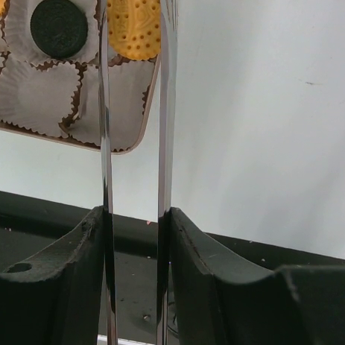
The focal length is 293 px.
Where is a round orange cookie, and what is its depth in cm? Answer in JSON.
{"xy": [133, 30], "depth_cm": 13.4}
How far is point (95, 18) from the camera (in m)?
0.233
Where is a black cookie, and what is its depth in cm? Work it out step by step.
Pixel: (59, 27)
Endpoints: (30, 30), (88, 30)
Size in the image = 88 - 30 = 58 px
Real size ≈ 4.7 cm
Distance = focal length · real size / size in the image = 293 · 4.7 / 58 = 23.7 cm
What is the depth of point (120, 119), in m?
0.255
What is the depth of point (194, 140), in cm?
27.7
